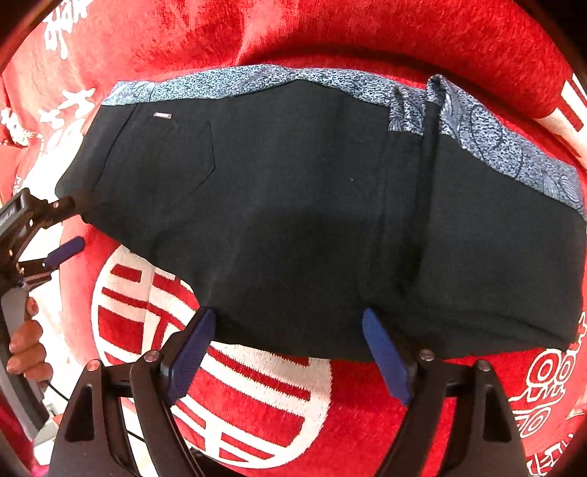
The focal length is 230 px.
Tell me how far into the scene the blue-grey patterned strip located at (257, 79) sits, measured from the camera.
about 5.8 inches
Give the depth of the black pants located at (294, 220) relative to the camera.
about 4.9 inches
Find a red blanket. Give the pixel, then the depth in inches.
(349, 415), 4.9 inches
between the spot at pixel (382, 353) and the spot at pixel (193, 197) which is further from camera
the spot at pixel (193, 197)
